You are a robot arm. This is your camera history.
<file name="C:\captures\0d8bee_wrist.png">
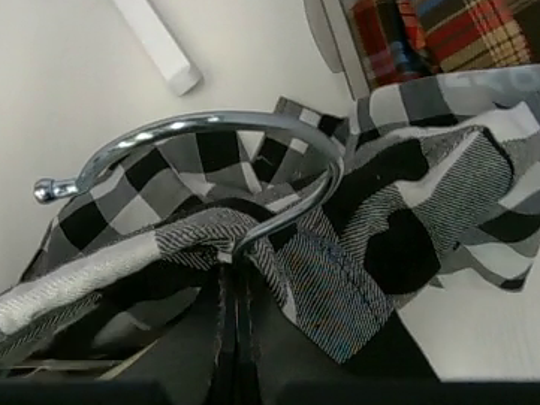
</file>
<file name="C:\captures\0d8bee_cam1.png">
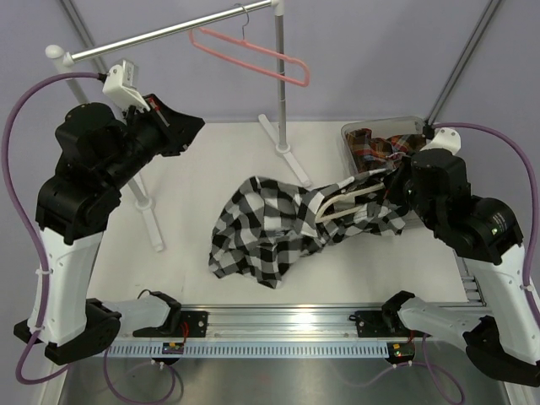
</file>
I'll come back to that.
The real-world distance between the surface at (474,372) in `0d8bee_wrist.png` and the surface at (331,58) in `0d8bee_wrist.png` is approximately 30.1cm.
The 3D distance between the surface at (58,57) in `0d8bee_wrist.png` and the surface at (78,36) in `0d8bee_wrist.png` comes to 3.1cm.
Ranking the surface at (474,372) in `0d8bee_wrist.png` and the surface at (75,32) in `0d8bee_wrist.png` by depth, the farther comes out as the surface at (75,32) in `0d8bee_wrist.png`.
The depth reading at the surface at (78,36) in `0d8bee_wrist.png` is 61.7cm.
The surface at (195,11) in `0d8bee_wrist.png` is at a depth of 59.3cm.
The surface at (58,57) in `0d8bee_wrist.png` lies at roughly 61.8cm from the camera.
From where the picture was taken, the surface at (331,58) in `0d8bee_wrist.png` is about 55.1cm away.
